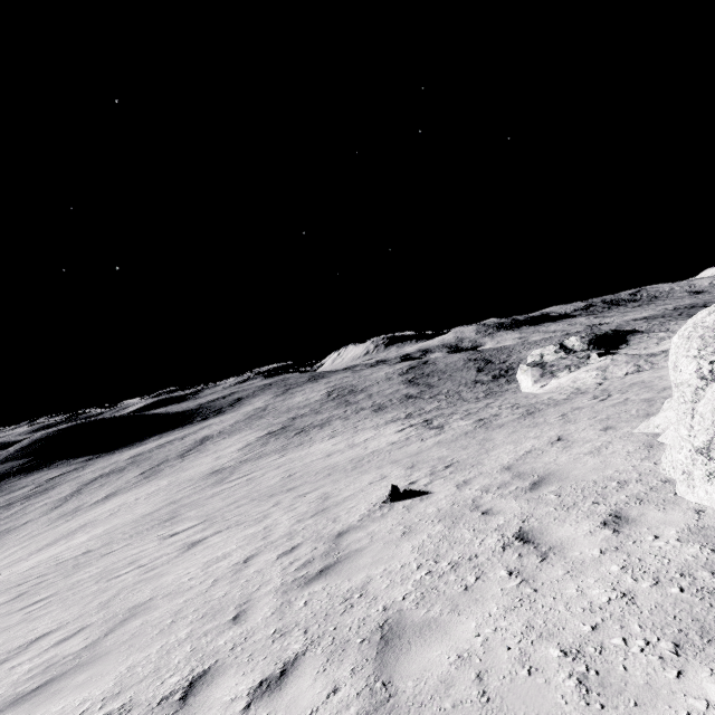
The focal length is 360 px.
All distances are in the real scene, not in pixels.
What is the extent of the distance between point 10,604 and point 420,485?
499 inches

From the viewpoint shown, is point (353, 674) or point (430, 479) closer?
point (353, 674)

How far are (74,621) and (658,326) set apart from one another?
87.2 m

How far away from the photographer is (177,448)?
70.1 metres

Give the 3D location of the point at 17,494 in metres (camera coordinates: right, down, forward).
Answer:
(-67.56, 27.18, 71.00)

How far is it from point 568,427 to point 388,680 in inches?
396

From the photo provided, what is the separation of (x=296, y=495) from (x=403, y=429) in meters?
15.9

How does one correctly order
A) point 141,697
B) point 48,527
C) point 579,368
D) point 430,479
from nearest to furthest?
point 141,697, point 430,479, point 579,368, point 48,527

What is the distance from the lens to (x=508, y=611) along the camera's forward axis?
3.27 metres

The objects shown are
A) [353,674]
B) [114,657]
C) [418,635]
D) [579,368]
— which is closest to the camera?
[353,674]

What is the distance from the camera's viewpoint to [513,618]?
124 inches

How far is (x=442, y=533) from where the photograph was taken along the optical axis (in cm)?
572

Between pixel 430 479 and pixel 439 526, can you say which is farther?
pixel 430 479

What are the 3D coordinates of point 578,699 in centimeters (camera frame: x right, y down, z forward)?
(136, 212, 221)

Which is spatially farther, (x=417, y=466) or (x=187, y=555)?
(x=417, y=466)

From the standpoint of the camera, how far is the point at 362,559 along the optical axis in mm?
5762

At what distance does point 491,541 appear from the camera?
4844 millimetres

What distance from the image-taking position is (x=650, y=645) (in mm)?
2418

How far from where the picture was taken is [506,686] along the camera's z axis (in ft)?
8.15

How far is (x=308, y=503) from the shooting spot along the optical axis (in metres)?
11.7

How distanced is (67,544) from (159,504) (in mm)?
5739

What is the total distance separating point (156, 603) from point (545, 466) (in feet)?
26.9

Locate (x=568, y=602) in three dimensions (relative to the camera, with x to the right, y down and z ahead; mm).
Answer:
(1835, 2137, 3115)
